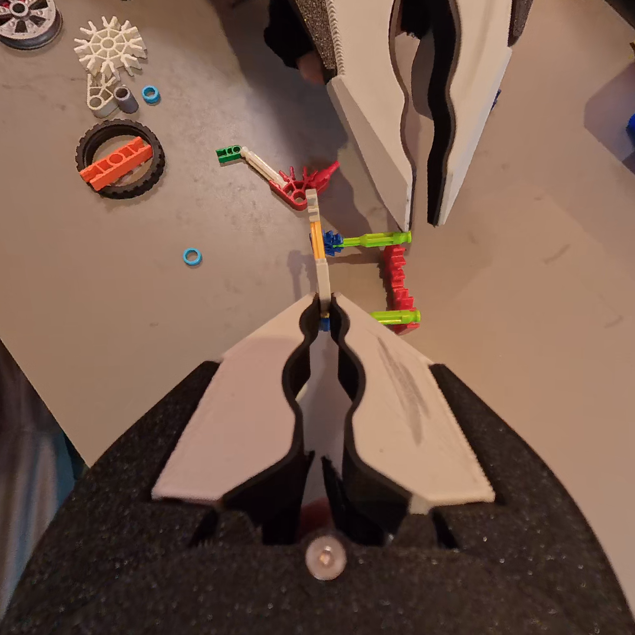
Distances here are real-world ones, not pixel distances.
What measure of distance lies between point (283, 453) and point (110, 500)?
1.24 inches

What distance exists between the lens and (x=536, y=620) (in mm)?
42

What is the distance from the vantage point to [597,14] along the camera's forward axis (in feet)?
0.76

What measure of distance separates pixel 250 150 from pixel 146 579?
207 millimetres

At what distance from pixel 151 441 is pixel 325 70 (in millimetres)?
127

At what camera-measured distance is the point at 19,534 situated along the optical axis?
0.29 meters

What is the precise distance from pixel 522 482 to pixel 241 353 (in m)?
0.07

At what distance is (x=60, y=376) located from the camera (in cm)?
17.8

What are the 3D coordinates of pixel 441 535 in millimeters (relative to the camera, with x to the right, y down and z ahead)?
(21, 38, 57)

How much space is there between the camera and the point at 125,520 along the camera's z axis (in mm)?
59

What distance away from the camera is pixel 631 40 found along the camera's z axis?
0.747 ft

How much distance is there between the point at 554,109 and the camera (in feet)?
0.71

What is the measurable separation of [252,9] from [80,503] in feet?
0.91

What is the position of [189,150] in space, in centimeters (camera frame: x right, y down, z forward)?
(-7.3, -9.4, 20.7)

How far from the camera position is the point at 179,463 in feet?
0.23

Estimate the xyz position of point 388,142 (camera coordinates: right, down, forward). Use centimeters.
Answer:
(2.7, -6.4, 13.3)

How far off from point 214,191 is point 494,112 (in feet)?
0.57

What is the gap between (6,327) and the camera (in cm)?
18.3
